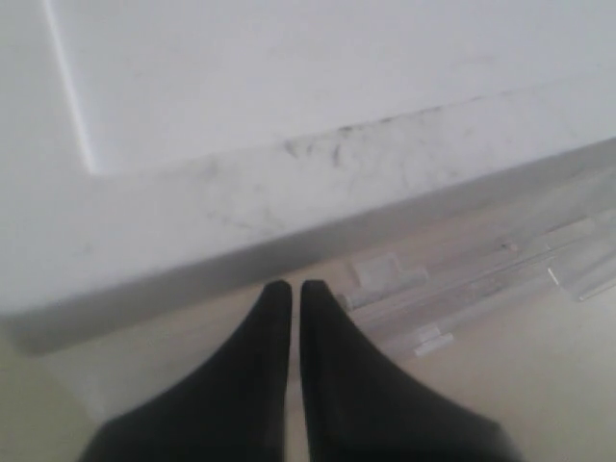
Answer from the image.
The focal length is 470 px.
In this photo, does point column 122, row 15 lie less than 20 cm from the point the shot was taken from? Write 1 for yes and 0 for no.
1
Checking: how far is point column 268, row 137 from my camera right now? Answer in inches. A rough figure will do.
3 in
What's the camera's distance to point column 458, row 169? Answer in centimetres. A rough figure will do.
8 cm
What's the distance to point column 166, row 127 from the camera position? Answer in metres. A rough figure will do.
0.07 m
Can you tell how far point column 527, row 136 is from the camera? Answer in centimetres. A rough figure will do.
9 cm
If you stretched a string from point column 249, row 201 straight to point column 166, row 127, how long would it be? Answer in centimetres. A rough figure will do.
2 cm
